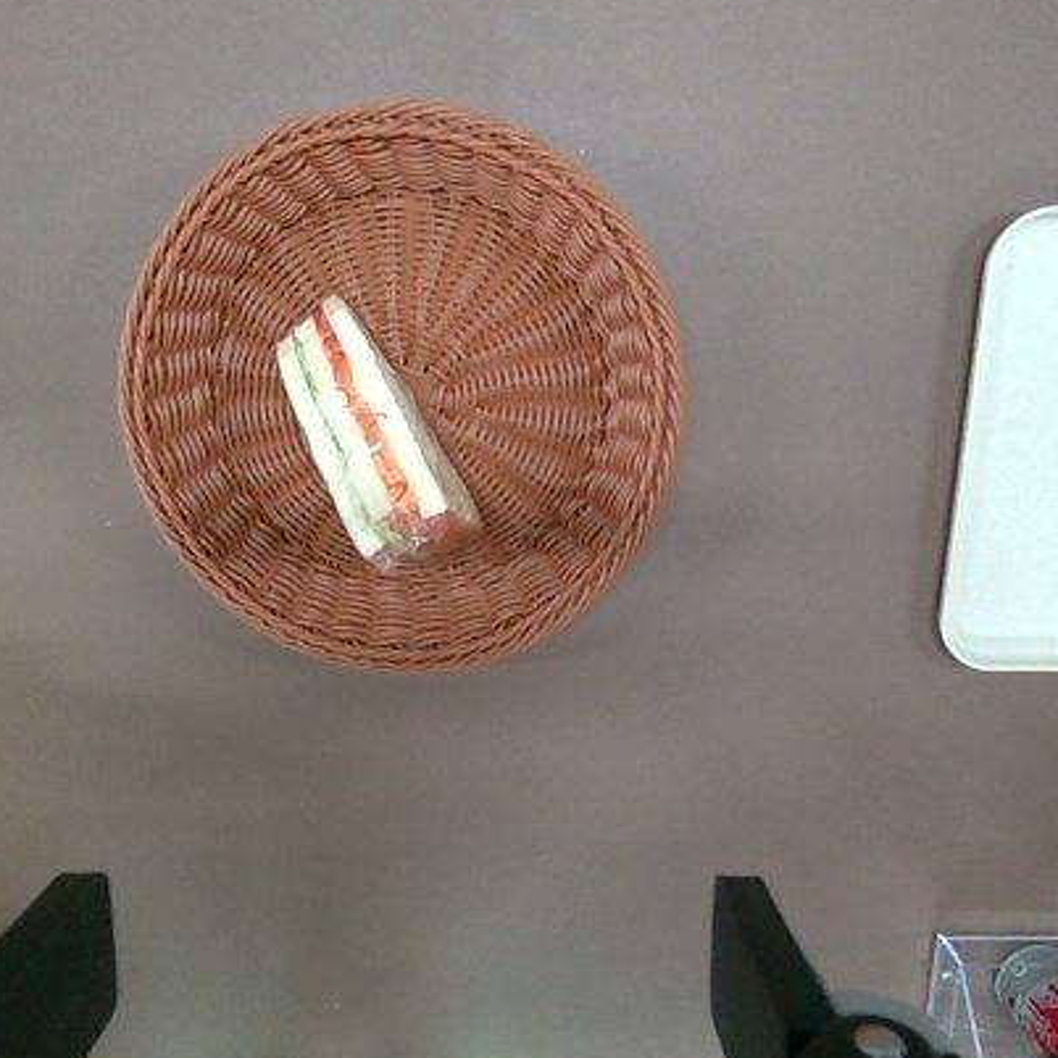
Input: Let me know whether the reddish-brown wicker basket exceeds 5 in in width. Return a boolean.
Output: true
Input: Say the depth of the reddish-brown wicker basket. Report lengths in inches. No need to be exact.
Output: ~22 in
